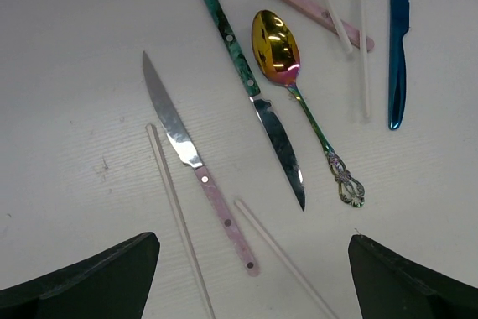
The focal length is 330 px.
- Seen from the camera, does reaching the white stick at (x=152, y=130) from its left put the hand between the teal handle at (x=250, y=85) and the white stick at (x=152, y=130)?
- No
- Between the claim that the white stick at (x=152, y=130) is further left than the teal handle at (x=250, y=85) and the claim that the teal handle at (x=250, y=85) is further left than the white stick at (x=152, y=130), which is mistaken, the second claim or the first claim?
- The second claim
